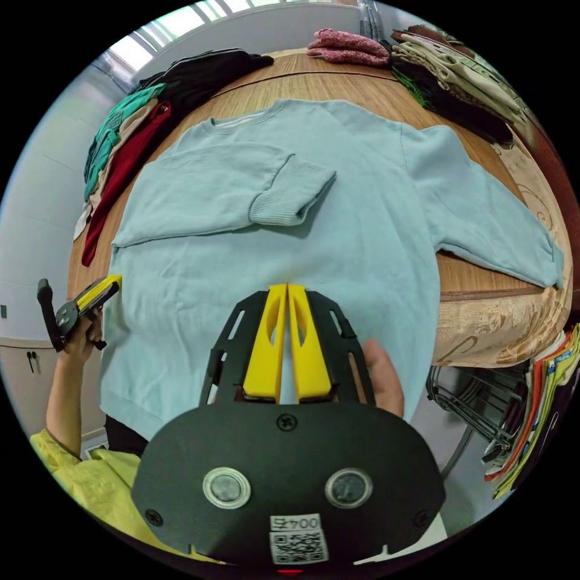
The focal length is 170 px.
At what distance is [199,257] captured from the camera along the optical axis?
24.4cm

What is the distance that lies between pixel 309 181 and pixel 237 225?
126 millimetres

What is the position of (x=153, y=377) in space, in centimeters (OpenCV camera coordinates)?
(-30.7, 18.6, 27.2)

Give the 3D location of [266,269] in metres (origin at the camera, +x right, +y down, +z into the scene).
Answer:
(-0.032, -0.032, 0.219)

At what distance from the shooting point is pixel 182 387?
0.831 feet

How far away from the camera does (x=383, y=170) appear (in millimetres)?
195

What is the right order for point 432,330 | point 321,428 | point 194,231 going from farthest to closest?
1. point 194,231
2. point 432,330
3. point 321,428

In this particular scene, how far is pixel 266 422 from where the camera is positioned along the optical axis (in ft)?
0.149

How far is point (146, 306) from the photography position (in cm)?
26.6

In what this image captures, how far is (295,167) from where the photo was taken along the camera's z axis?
0.750 feet

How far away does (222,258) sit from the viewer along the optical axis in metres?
0.235

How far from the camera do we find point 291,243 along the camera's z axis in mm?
215

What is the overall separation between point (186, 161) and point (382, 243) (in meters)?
0.474

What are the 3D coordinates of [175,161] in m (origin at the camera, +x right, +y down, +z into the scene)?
(-0.310, -0.354, 0.303)

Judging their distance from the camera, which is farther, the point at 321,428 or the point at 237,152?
the point at 237,152

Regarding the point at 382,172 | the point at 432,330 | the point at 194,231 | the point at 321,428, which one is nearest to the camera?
the point at 321,428

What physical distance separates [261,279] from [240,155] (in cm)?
26.3

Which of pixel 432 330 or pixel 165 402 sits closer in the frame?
pixel 432 330

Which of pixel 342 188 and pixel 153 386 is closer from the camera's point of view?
pixel 342 188

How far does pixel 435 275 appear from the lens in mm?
149

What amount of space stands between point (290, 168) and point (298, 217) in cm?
10.9

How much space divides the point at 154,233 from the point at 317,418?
0.415 metres

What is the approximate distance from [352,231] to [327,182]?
8.8 cm
